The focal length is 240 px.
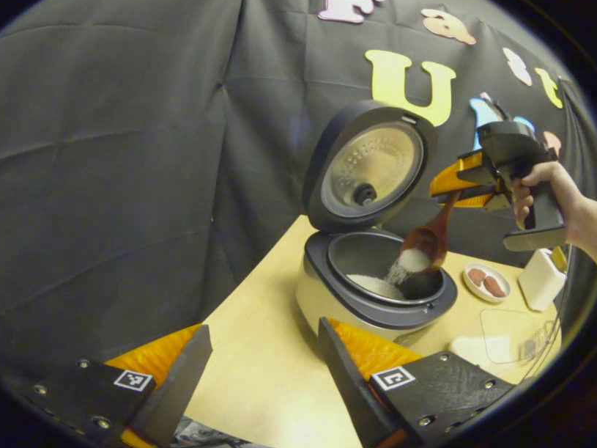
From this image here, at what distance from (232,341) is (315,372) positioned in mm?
162

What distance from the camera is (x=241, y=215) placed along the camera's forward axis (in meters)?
0.989

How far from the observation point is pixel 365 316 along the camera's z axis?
0.911ft

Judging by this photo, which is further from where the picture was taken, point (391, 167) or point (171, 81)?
point (171, 81)

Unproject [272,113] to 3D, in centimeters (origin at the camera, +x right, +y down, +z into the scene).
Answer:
(-8.2, -46.1, 77.1)

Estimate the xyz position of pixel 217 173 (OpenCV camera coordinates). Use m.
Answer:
(-0.310, -0.222, 0.843)

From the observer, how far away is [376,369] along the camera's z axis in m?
0.085

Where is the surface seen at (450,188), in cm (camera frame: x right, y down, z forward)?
(25.1, -6.0, 31.9)

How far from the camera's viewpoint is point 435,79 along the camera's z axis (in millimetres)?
609

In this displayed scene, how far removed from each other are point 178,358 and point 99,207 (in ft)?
1.999

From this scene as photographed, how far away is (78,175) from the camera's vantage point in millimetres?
374

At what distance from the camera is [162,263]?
0.710 metres

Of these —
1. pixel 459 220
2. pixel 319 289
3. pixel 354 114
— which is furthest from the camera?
pixel 459 220

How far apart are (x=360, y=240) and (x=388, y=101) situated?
0.614 metres

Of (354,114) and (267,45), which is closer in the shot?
(354,114)

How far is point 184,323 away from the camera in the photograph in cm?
87.9

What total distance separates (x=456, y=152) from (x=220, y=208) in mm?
989

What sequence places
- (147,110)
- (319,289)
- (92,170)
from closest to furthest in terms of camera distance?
(319,289) < (92,170) < (147,110)

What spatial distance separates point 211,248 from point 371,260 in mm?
734

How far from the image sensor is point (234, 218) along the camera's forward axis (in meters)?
1.001

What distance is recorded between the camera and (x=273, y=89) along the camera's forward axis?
2.406 feet

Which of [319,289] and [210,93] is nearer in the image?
[319,289]

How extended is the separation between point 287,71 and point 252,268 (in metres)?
0.994
